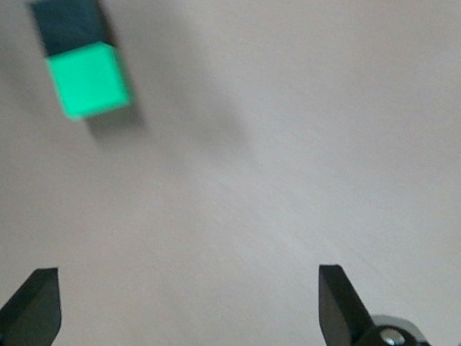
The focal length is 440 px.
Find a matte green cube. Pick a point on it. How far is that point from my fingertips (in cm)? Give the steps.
Where the fingertips would meet: pixel (189, 273), depth ≈ 16.4 cm
Matte green cube: pixel (87, 77), depth ≈ 24.4 cm
Ahead = object depth - fingertip depth = 24.4 - 16.4 = 8.0 cm
Right of the fingertips ≈ -6.2 cm
Down from the fingertips ≈ -8.0 cm
Total distance = √(ahead² + right² + down²) = √(8.0² + (-6.2)² + (-8.0)²) = 12.9 cm
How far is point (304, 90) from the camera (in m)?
0.288
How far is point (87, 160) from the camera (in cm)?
28.6
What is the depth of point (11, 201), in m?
0.286
